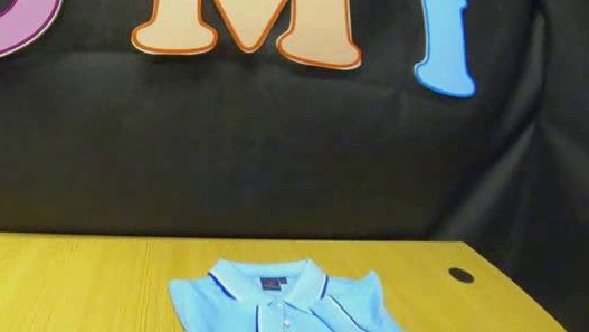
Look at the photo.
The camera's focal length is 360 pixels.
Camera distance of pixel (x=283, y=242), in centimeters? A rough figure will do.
58
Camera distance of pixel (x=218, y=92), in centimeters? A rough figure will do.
48
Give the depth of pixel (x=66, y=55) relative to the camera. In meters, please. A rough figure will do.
0.39
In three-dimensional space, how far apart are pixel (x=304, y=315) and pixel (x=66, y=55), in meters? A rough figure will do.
0.48
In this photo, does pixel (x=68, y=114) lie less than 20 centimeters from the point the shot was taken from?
no
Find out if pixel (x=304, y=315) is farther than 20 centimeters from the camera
yes
